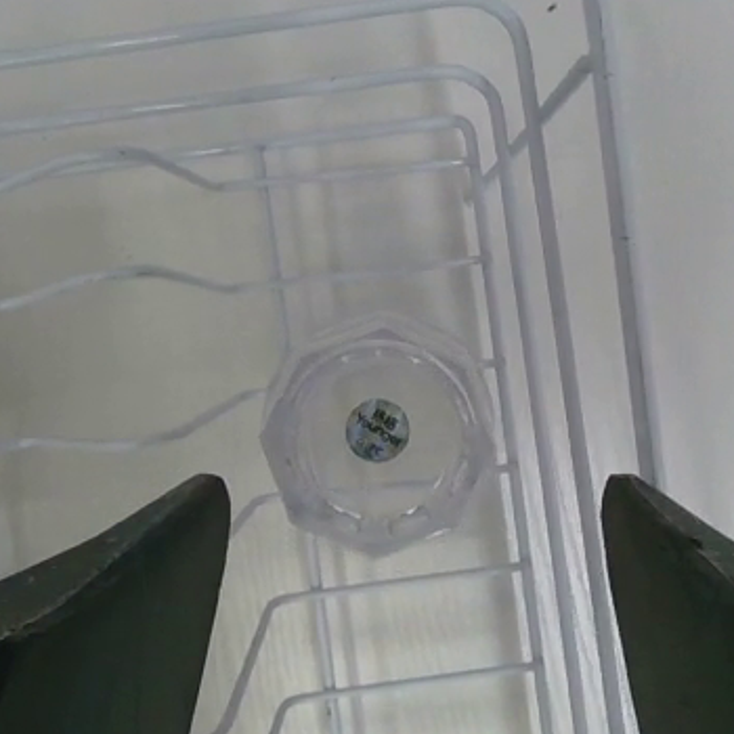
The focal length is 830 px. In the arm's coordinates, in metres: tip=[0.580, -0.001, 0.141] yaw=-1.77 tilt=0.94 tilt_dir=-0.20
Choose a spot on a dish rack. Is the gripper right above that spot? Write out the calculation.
Dish rack: at (91, 162)
Going straight down, the gripper lands at: (413, 483)
Gap right in the picture ≈ -0.103 m
Gap up in the picture ≈ 0.094 m
Picture right, in the arm's axes = (cos(yaw), sin(yaw)) = (cos(-1.77), sin(-1.77)) = (-0.198, -0.980)
Picture up, in the arm's axes = (-sin(yaw), cos(yaw)) = (0.980, -0.198)
Move = gap right × picture right + gap up × picture up = -0.103 × (-0.198, -0.980) + 0.094 × (0.980, -0.198) = (0.113, 0.082) m
Target = tip + move = (0.580, -0.001) + (0.113, 0.082) = (0.693, 0.081) m
Length of the move = √(0.113² + 0.082²) = 0.140 m
Lined up (within 0.02 m)? 0.140 ≥ 0.02, so no
